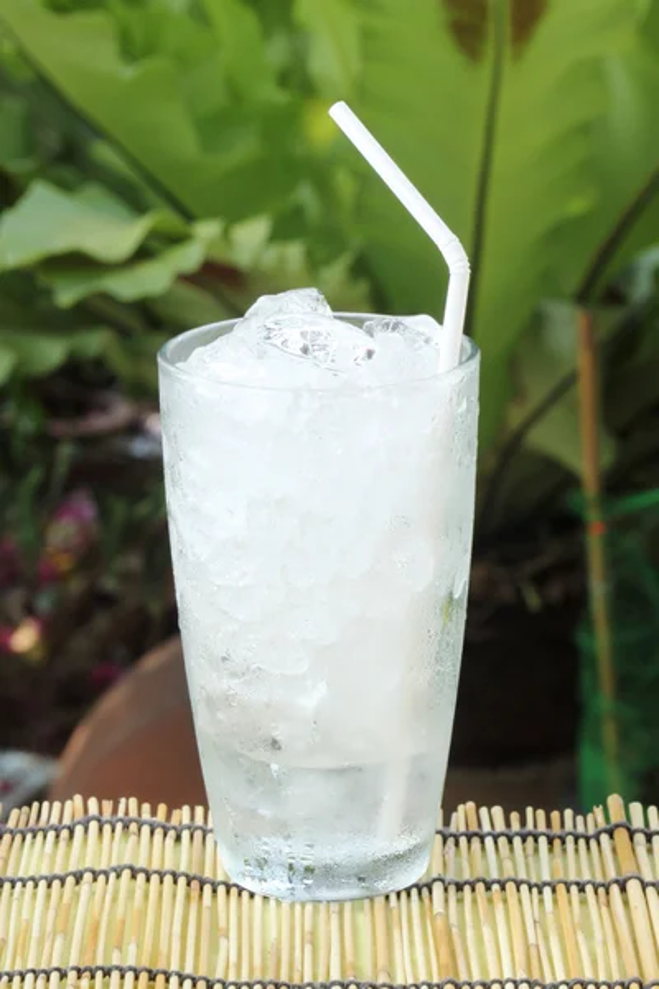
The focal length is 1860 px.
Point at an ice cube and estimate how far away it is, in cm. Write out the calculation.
Location: (318, 340)
Endpoints: (262, 327), (373, 353)
Apparent span = sqrt((373 - 262)**2 + (353 - 327)**2) = 114 px
True span ~ 2.9 cm
Depth = focal length * true span / apparent span = 1860 * 2.9 / 114 = 47.3 cm
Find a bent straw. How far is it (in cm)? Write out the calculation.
Location: (448, 350)
Endpoints: (369, 132), (399, 834)
Apparent span = sqrt((399 - 369)**2 + (834 - 132)**2) = 703 px
True span ~ 17.5 cm
Depth = focal length * true span / apparent span = 1860 * 17.5 / 703 = 46.3 cm
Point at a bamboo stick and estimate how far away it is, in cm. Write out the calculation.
Location: (598, 544)
Endpoints: (582, 310), (612, 792)
Apparent span = sqrt((612 - 582)**2 + (792 - 310)**2) = 483 px
True span ~ 21.5 cm
Depth = focal length * true span / apparent span = 1860 * 21.5 / 483 = 82.8 cm
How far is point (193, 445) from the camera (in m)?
0.472
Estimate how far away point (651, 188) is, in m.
0.827
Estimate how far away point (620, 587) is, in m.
0.930
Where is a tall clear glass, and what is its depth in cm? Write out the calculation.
Location: (322, 612)
Endpoints: (331, 899), (351, 315)
Apparent span = sqrt((351 - 331)**2 + (899 - 315)**2) = 584 px
True span ~ 14.9 cm
Depth = focal length * true span / apparent span = 1860 * 14.9 / 584 = 47.5 cm
